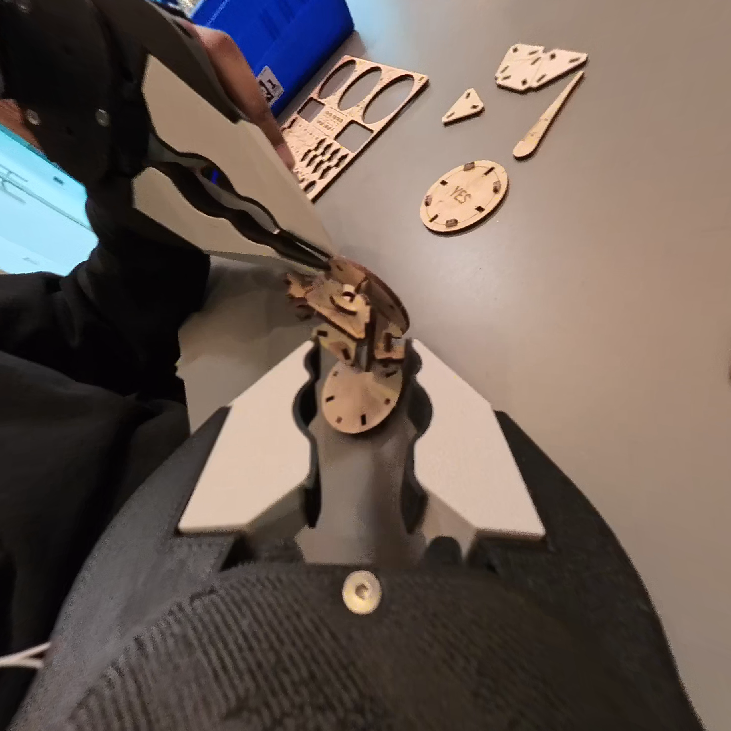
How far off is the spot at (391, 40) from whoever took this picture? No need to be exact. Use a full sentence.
Along the camera's viewing axis, the spot at (391, 40) is 34 cm out.
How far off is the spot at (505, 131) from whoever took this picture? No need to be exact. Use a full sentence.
Along the camera's viewing axis, the spot at (505, 131) is 21 cm out.
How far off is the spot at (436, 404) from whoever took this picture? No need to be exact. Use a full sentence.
Along the camera's viewing axis, the spot at (436, 404) is 9 cm out.
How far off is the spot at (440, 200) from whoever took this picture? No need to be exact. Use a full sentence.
Along the camera's viewing axis, the spot at (440, 200) is 21 cm out.
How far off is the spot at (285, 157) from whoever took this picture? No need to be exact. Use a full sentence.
Along the camera's viewing axis, the spot at (285, 157) is 17 cm out.
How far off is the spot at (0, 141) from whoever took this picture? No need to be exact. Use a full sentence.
Along the camera's viewing axis, the spot at (0, 141) is 387 cm out.
